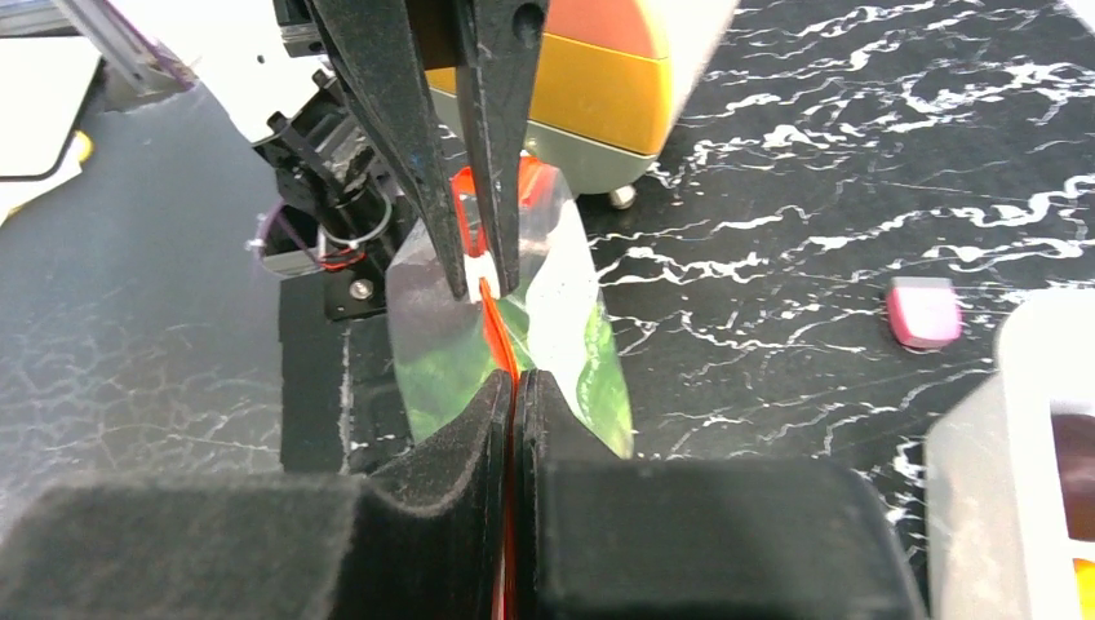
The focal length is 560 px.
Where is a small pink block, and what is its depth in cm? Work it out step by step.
Position in the image: (922, 300)
Endpoints: (924, 278), (924, 348)
Size in pixels = 348 - 278 = 70 px
Actual size ≈ 5.5 cm
Depth = focal length * actual size / size in pixels = 560 * 5.5 / 70 = 44.0 cm
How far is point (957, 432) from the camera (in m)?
0.336
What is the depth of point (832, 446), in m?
0.397
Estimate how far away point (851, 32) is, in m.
0.593
